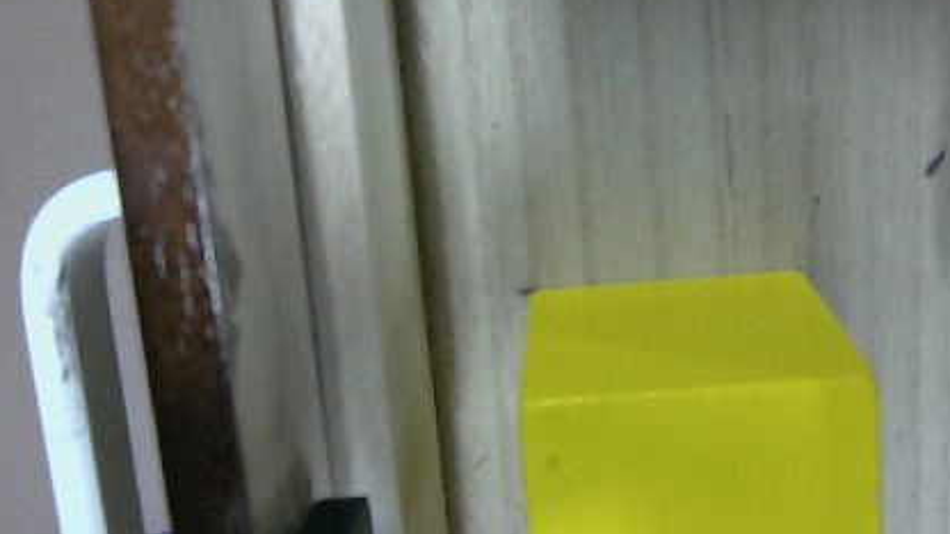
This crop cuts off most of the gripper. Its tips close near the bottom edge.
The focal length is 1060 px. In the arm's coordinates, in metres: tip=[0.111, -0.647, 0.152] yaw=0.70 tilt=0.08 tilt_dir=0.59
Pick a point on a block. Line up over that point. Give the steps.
Block: at (699, 416)
Where the gripper would land: (688, 516)
Error right in the image ≈ 0.000 m
Error up in the image ≈ 0.021 m
Image right, in the arm's axes = (cos(yaw), sin(yaw)) = (cos(0.70), sin(0.70)) = (0.765, 0.644)
Image up, in the arm's axes = (-sin(yaw), cos(yaw)) = (-0.644, 0.765)
Move = error right × image right + error up × image up = 0.000 × (0.765, 0.644) + 0.021 × (-0.644, 0.765) = (-0.014, 0.016) m
Goal = tip + move = (0.111, -0.647) + (-0.014, 0.016) = (0.097, -0.631) m
Distance to move = √((-0.014)² + 0.016²) = 0.021 m
Lined up before the move (within 0.02 m)? 0.021 ≥ 0.02, so no
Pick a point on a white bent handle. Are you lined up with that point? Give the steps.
White bent handle: at (65, 286)
Where the gripper would land: (688, 516)
Error right in the image ≈ -0.091 m
Error up in the image ≈ 0.038 m
Image right, in the arm's axes = (cos(yaw), sin(yaw)) = (cos(0.70), sin(0.70)) = (0.765, 0.644)
Image up, in the arm's axes = (-sin(yaw), cos(yaw)) = (-0.644, 0.765)
Move = error right × image right + error up × image up = -0.091 × (0.765, 0.644) + 0.038 × (-0.644, 0.765) = (-0.094, -0.030) m
Goal = tip + move = (0.111, -0.647) + (-0.094, -0.030) = (0.017, -0.677) m
Distance to move = √((-0.094)² + (-0.030)²) = 0.099 m
Lined up (within 0.02 m)? 0.099 ≥ 0.02, so no
